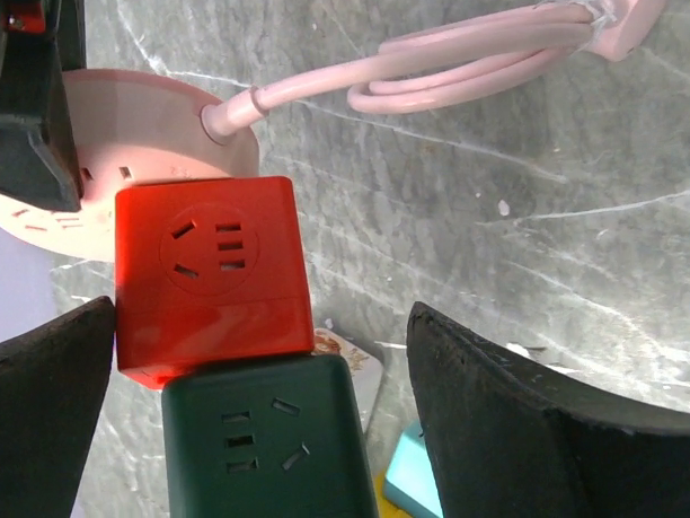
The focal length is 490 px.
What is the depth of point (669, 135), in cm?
21.0
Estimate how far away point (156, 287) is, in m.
0.142
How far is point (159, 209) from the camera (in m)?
0.149
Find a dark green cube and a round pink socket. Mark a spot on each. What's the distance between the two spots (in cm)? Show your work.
Dark green cube: pixel (261, 419), depth ≈ 13.2 cm
Round pink socket: pixel (144, 145), depth ≈ 14.3 cm
Offset in the image plane ≈ 8.4 cm
Depth offset = 14.3 - 13.2 = 1.1 cm
Total distance = √(offset in the image plane² + depth offset²) = √(8.4² + 1.1²) = 8.5 cm
